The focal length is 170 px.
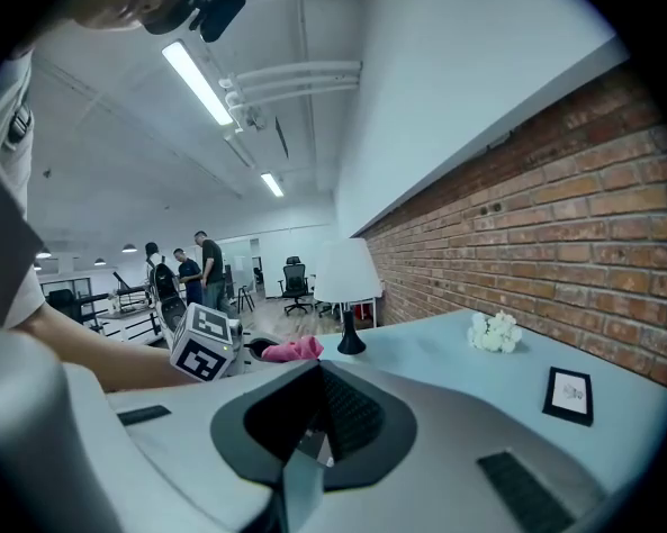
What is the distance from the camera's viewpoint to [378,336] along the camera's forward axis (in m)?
0.60

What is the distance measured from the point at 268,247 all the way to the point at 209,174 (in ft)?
7.92

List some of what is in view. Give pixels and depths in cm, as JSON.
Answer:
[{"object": "pink cloth", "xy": [291, 348], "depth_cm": 25.2}]

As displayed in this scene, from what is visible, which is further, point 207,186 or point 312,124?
point 207,186

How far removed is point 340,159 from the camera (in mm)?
2748

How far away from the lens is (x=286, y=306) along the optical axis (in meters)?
3.90

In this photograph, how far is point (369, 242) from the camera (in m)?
2.25

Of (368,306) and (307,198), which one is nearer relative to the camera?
(368,306)

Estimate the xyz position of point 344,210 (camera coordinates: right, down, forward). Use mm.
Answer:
(213, -1032, 3069)

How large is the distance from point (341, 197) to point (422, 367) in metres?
3.33

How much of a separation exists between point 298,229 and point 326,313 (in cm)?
258.2

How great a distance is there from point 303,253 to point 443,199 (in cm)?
413.5

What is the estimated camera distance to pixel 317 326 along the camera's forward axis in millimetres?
2560

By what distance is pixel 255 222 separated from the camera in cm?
453.8

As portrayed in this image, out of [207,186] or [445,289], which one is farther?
[207,186]

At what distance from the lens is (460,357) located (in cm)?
38.0

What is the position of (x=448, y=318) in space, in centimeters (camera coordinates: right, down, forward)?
(48.9, 21.8, 63.1)

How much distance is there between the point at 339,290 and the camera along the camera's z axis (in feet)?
1.46
